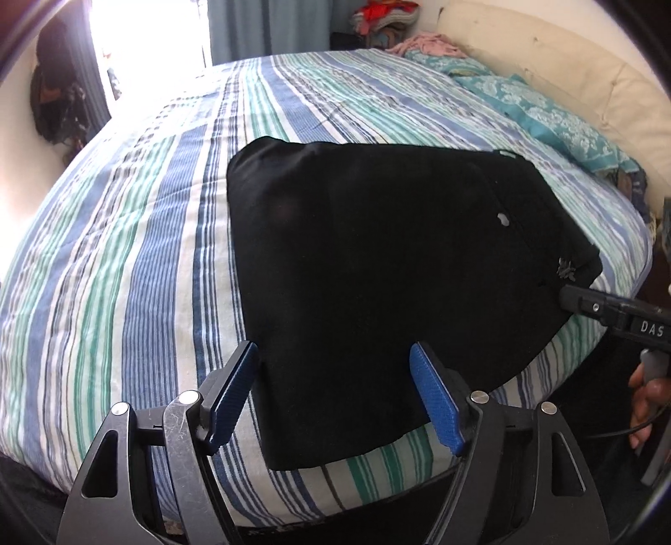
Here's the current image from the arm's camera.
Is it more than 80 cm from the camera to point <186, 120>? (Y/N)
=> N
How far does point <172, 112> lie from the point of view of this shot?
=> The image puts point <172, 112> at a depth of 50.6 cm.
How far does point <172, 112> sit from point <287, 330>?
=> Straight-line distance, point <287, 330> to point <172, 112>: 74.4 cm.
